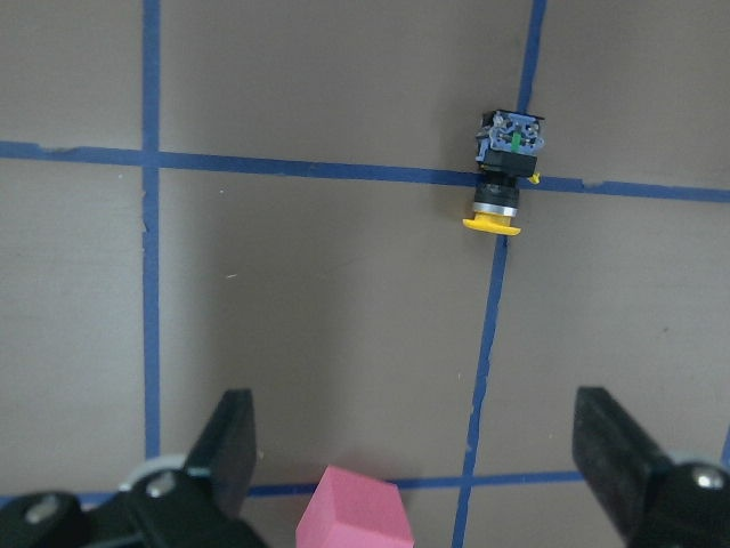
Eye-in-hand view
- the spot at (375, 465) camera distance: 0.41 m
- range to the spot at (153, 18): 0.31 m
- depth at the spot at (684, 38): 0.37 m
